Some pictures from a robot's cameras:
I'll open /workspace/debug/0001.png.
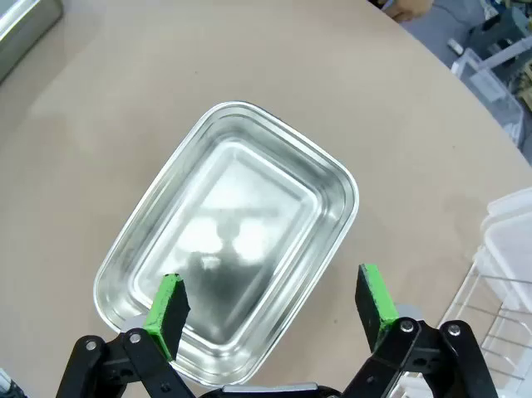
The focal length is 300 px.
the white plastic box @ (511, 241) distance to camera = 220 millimetres
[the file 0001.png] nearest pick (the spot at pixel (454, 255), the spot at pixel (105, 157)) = the spot at pixel (105, 157)
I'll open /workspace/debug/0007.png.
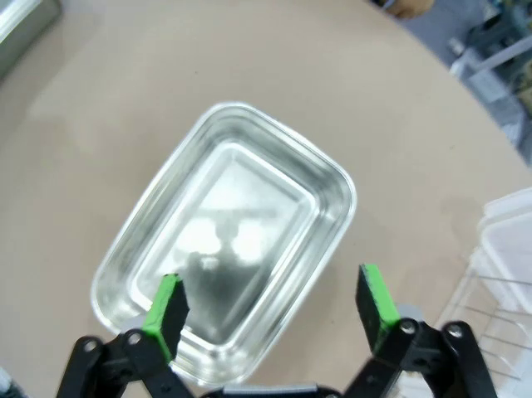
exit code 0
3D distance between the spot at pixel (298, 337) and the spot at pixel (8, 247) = 292 millimetres
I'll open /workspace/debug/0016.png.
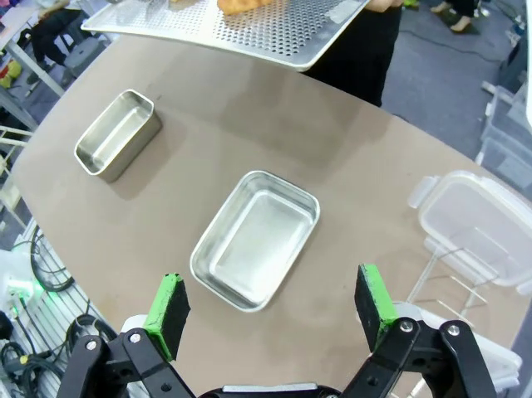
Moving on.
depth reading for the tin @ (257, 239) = 466 millimetres
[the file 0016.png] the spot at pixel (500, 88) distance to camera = 1317 millimetres
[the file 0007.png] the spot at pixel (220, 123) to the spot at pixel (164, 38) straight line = 120 millimetres
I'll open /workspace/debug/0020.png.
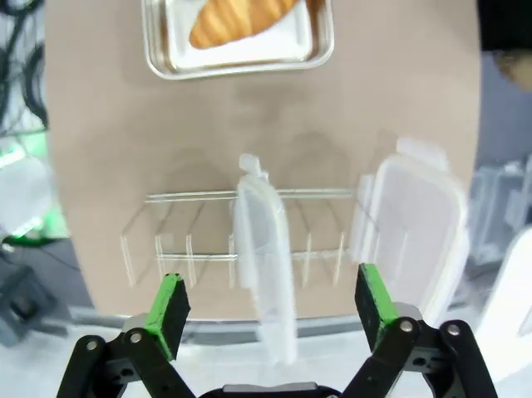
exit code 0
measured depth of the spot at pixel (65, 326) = 1515 millimetres
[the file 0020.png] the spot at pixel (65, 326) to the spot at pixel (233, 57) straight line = 1952 millimetres
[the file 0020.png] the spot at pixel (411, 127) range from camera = 350 millimetres
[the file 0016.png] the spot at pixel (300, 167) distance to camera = 495 millimetres
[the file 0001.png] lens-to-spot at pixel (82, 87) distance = 239 millimetres
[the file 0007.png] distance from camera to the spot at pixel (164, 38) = 255 millimetres
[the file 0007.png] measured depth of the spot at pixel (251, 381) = 242 millimetres
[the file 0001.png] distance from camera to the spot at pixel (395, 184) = 273 millimetres
